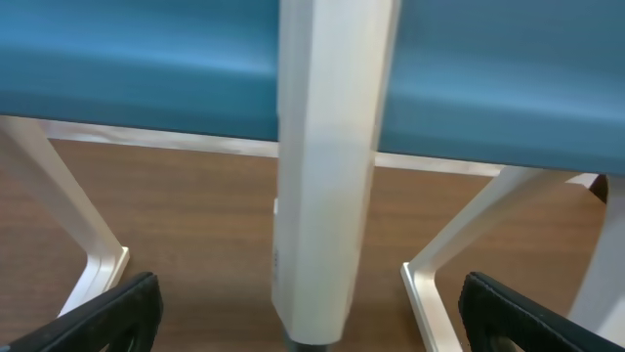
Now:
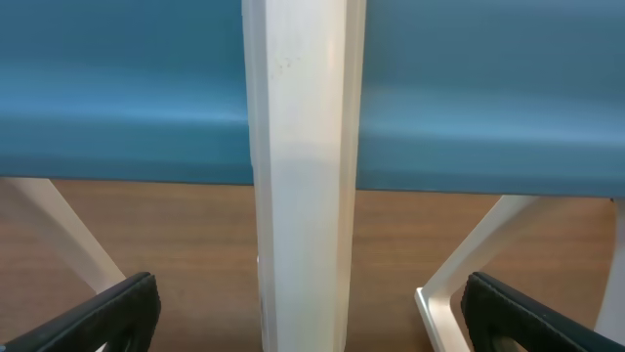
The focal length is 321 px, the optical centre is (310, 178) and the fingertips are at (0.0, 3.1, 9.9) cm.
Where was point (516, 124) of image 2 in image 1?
[534, 96]
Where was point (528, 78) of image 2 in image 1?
[552, 50]
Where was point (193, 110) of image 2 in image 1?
[215, 57]
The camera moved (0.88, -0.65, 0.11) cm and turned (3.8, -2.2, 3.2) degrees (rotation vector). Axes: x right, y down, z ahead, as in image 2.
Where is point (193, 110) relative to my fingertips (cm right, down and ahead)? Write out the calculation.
Same point in image 1: (215, 57)
Lens distortion: small
Without the rotation = (215, 57) rotated by (-3.8, 2.2, -3.2) degrees = (224, 87)
Shift in x = 224 − 193 = 31 px
Pixels from centre = 224 − 310 = -86 px
Depth = (focal length × move right − pixels from centre × move ahead) ÷ shift = (321 × 0.88 − (-86) × 0.11) ÷ 31 = (282.48 − (-9.46)) ÷ 31 = 291.94 ÷ 31 = 9.4 cm
Right of the camera = (x − centre x) × depth ÷ focal length = (193 − 310) × 9.4 ÷ 321 = -3.4 cm
Down from the camera = (y − centre y) × depth ÷ focal length = (110 − 178) × 9.4 ÷ 321 = -2.0 cm
Offset = (right, down, depth) − fingertips = (-3.4, -2.0, 9.4) − (0.0, 3.1, 9.9) = (-3.4, -5.1, -0.5) cm
Between the fingers? no
